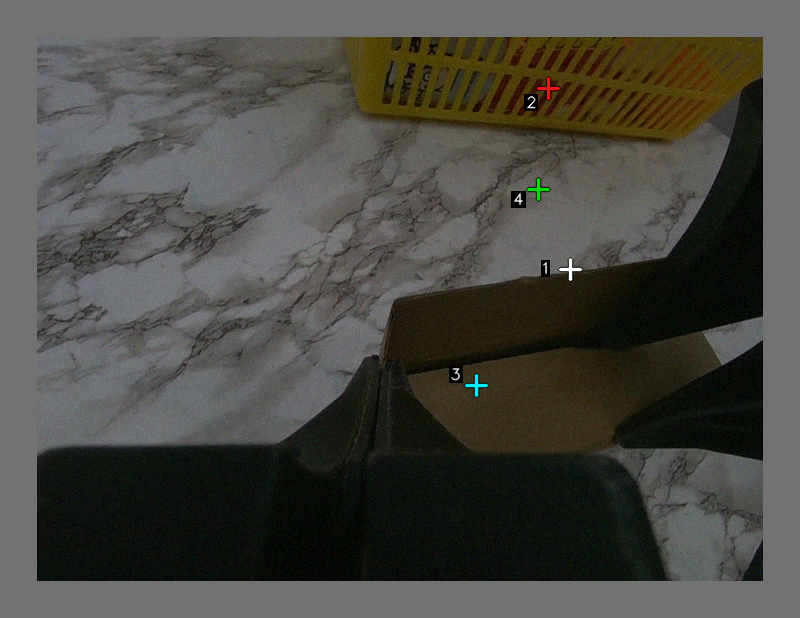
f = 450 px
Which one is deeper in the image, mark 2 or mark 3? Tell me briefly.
Looking at mark 3 and mark 2, the one further back is mark 2.
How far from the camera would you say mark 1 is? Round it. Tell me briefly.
Mark 1 sits 36 centimetres from the camera.
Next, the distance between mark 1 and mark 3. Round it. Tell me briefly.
The distance separating mark 1 and mark 3 is roughly 22 centimetres.
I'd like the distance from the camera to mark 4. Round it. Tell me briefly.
The estimated depth of mark 4 from the camera is 40 centimetres.
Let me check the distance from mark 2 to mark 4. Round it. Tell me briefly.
In the real scene, mark 2 and mark 4 are separated by 9 centimetres, point to point.
